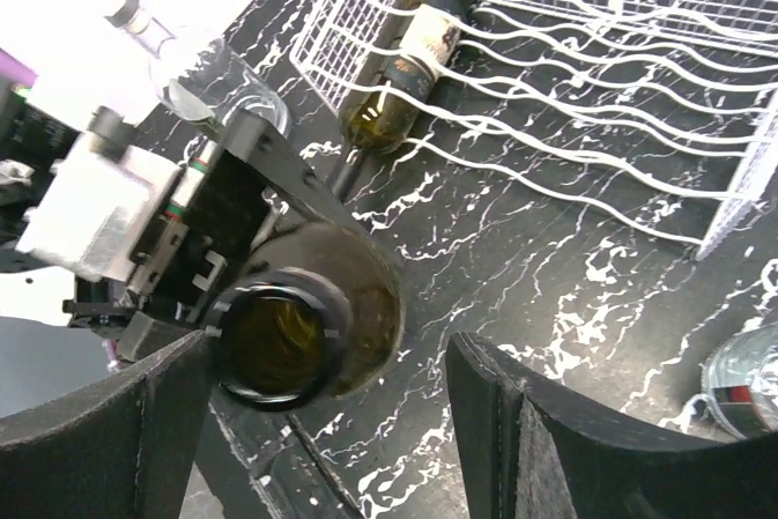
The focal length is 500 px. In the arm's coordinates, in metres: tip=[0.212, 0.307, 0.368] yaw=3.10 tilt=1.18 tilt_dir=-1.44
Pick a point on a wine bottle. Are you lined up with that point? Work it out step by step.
Wine bottle: pixel (379, 116)
Spot straight below the gripper: (490, 396)
Error right in the image ≈ -0.075 m
Error up in the image ≈ 0.268 m
Image right, in the arm's axes = (cos(yaw), sin(yaw)) = (cos(3.10), sin(3.10)) = (-0.999, 0.042)
Image up, in the arm's axes = (-sin(yaw), cos(yaw)) = (-0.042, -0.999)
Move = error right × image right + error up × image up = -0.075 × (-0.999, 0.042) + 0.268 × (-0.042, -0.999) = (0.064, -0.271) m
Target = tip + move = (0.212, 0.307) + (0.064, -0.271) = (0.276, 0.036) m
Length of the move = √(0.064² + (-0.271)²) = 0.278 m
Lined up (within 0.02 m)? 0.278 ≥ 0.02, so no
